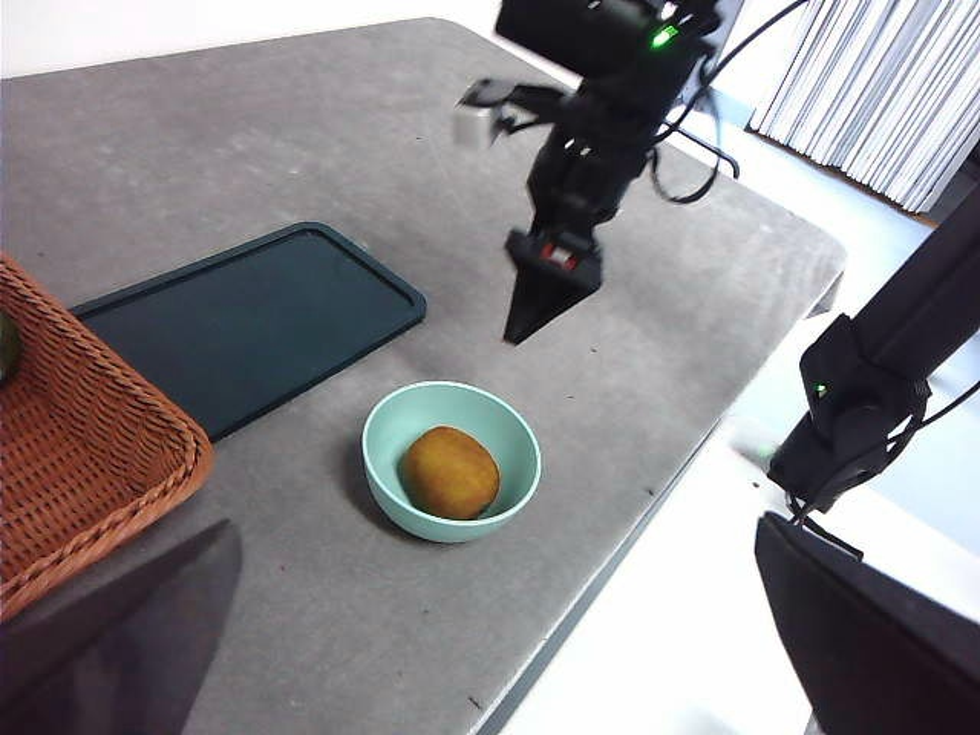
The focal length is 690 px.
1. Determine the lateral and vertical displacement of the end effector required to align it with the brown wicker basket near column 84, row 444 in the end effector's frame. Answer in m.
Left 0.265 m; down 0.130 m.
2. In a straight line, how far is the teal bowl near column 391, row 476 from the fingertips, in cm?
37.4 cm.
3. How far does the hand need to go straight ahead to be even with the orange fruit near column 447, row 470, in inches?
11.9 in.
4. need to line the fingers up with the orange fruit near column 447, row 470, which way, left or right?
Left.
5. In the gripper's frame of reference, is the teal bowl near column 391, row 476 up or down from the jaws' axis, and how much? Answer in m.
Down 0.170 m.
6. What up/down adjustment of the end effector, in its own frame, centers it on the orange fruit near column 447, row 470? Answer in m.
Down 0.154 m.
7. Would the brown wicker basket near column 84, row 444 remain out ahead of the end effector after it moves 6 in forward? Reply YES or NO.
YES.
